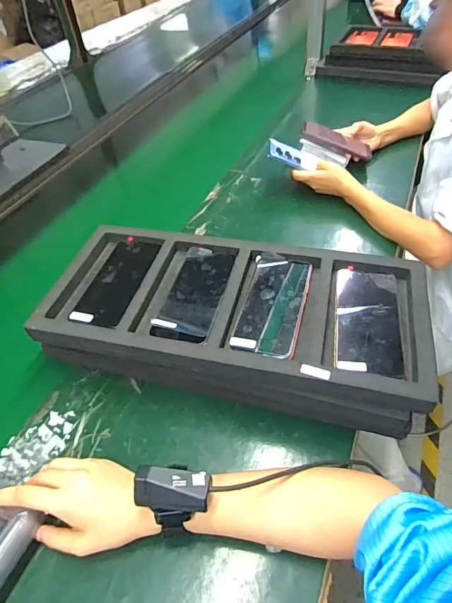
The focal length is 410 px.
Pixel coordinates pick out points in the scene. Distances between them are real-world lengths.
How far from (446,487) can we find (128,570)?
3.466 ft

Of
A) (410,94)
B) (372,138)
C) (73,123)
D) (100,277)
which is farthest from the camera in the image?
(73,123)

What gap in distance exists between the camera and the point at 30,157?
1.107 metres

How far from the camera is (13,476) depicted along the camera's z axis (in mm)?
484

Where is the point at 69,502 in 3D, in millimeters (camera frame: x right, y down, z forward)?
(-152, 195, 402)

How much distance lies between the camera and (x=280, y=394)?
0.486m

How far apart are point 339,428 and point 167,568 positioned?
241mm

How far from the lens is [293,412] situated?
0.507 m

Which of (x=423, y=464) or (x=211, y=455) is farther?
(x=423, y=464)

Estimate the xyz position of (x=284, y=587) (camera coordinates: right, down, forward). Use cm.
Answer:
(5.6, 27.7, 40.0)

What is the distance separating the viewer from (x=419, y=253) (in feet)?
2.314

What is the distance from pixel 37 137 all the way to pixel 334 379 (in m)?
1.327

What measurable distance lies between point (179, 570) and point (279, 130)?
3.444ft

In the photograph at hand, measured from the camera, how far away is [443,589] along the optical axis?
0.899ft

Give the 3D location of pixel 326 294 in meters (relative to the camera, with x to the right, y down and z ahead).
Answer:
(0.130, -0.010, 0.536)

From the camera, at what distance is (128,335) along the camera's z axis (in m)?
0.503

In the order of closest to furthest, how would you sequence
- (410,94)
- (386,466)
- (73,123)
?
(386,466) → (410,94) → (73,123)

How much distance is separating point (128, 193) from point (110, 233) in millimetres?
1454

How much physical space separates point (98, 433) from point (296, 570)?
0.897 ft

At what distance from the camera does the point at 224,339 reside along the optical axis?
501 mm

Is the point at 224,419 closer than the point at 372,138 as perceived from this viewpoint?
Yes

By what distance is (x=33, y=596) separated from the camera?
1.325ft

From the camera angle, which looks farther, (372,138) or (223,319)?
(372,138)
